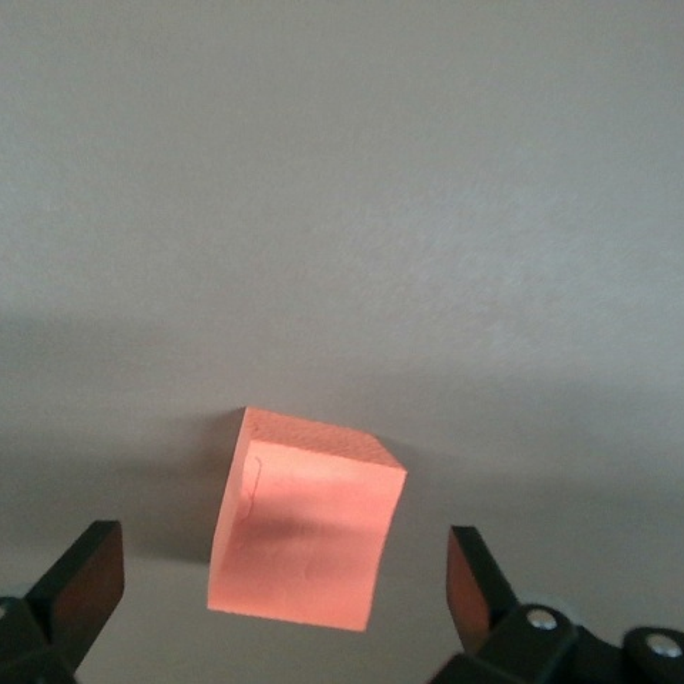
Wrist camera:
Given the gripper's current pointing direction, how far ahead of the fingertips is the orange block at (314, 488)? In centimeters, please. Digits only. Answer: 2.8
